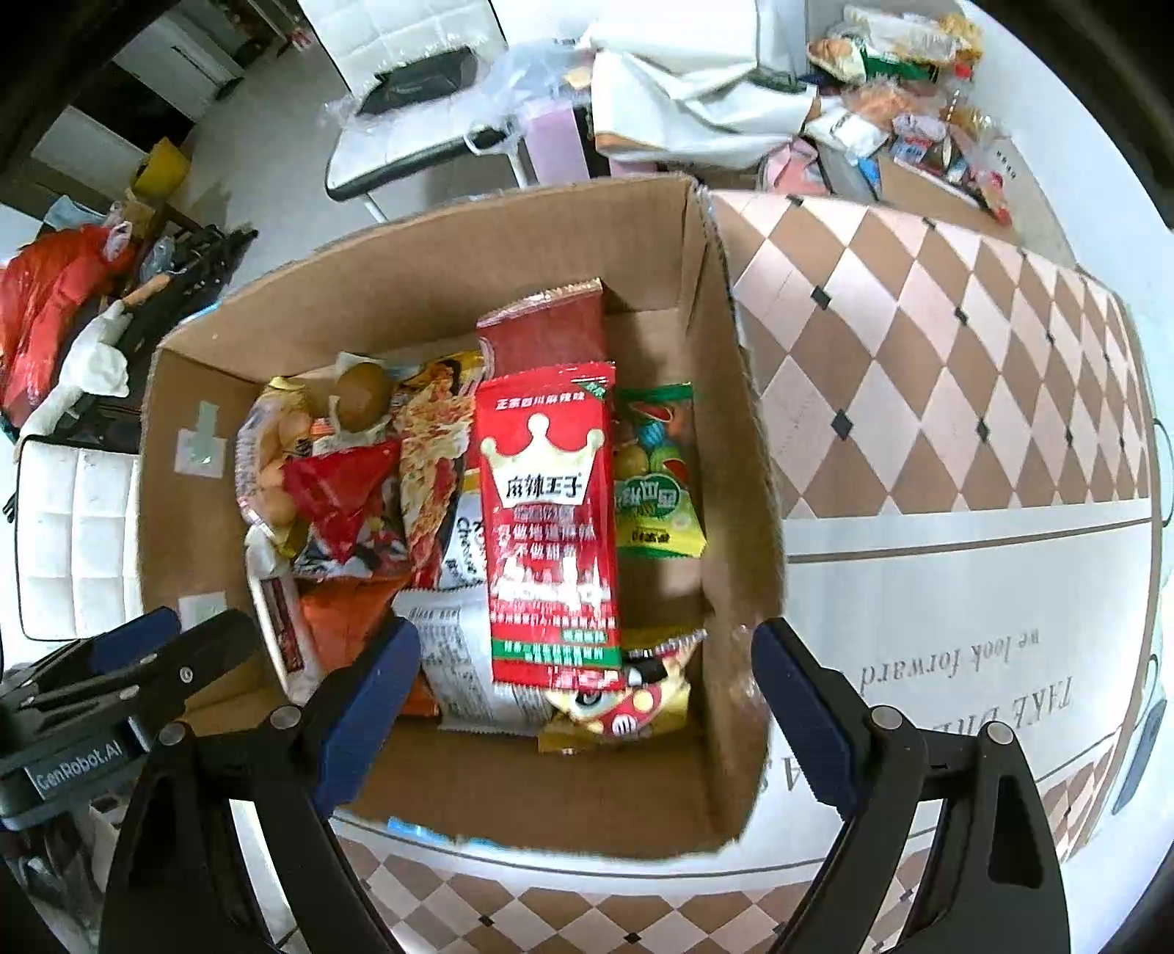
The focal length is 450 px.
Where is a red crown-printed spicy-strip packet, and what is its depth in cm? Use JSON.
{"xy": [544, 442], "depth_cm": 17.5}
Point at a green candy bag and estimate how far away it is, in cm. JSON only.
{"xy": [658, 521], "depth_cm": 20.0}
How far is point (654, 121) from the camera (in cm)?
53.2
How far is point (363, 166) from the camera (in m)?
0.638
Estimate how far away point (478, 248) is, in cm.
17.5
